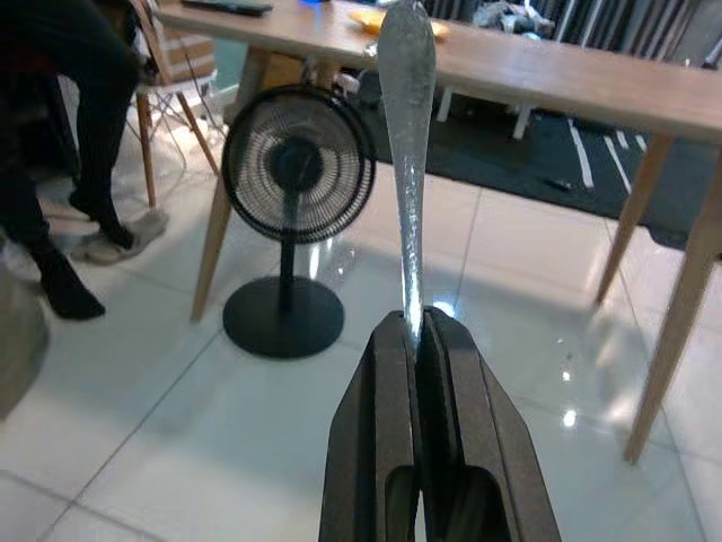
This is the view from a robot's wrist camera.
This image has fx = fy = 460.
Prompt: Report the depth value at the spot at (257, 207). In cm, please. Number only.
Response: 92.4

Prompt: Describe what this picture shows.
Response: A dark gripper holds a silver utensil upright in front of a black fan and a wooden table on a shiny tiled floor, with a person's legs at the left.

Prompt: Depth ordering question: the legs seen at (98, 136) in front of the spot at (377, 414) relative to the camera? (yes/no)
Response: no

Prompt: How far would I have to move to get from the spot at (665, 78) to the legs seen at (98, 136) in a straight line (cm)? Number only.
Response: 128.7

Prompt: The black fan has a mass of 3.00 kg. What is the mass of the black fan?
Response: 3.00 kg

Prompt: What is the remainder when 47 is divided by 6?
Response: The remainder is 5.

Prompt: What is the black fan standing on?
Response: the tiled floor

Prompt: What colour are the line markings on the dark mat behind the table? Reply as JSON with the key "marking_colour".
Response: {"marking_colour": "white"}

